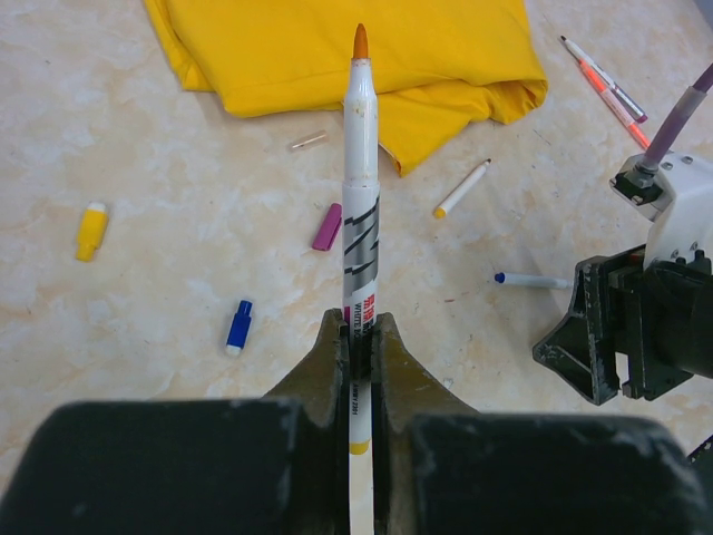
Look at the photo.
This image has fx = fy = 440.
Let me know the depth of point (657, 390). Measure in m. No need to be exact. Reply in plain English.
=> Looking through the camera, point (657, 390) is about 0.27 meters away.
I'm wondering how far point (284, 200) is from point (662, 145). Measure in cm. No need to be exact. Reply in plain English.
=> Measured point to point, point (662, 145) and point (284, 200) are 26 centimeters apart.
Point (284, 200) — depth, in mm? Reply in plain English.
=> The z-distance from the camera to point (284, 200) is 348 millimeters.
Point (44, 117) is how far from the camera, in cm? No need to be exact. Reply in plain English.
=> Measured from the camera, point (44, 117) is 31 centimeters away.
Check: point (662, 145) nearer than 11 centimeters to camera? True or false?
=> false
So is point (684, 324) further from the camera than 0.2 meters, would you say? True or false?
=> true
